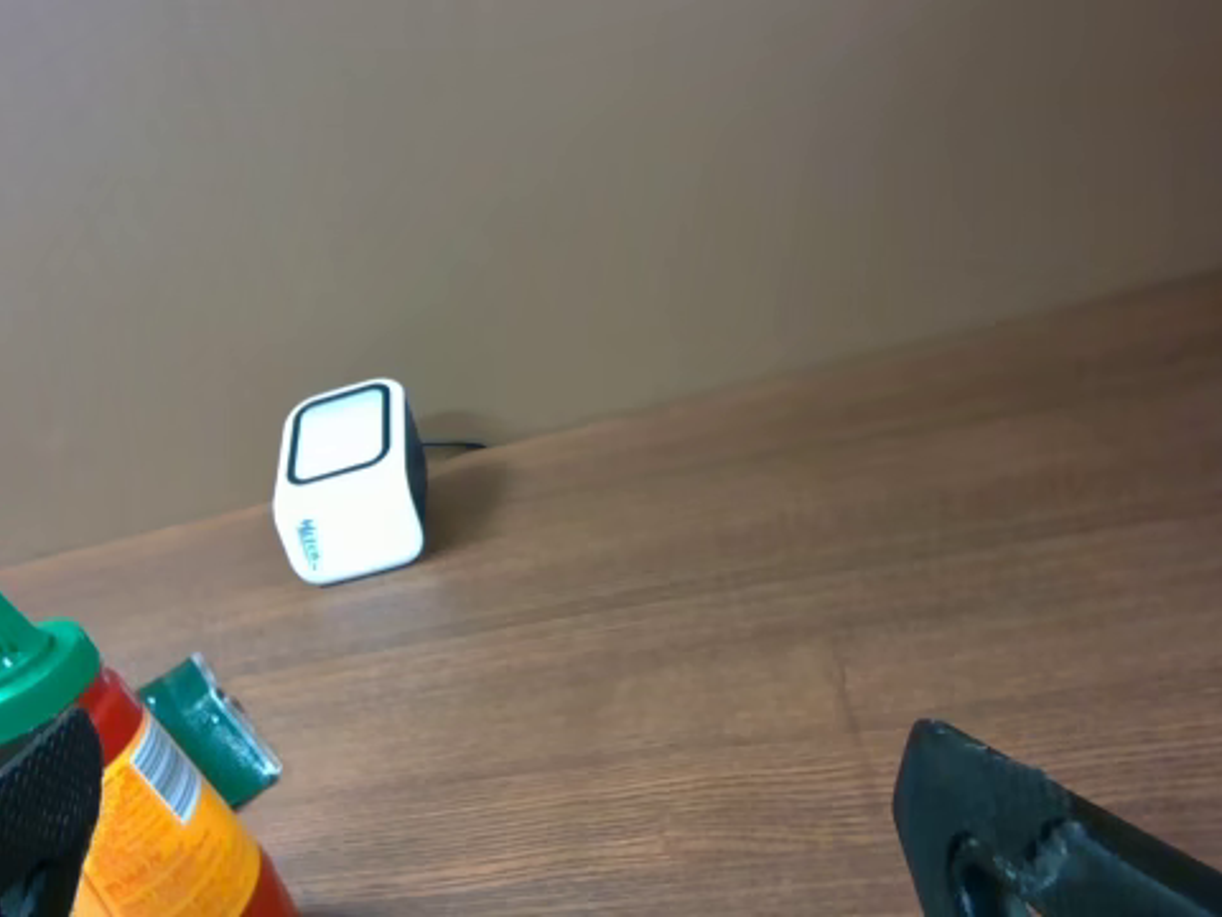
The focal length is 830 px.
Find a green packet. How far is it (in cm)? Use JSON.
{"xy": [197, 711], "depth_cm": 43.6}
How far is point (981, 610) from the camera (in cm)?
34.3
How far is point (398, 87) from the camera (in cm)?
53.0
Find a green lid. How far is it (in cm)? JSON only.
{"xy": [29, 663], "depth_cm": 21.9}
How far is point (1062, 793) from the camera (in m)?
0.073
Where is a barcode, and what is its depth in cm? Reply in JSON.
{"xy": [164, 765], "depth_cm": 25.0}
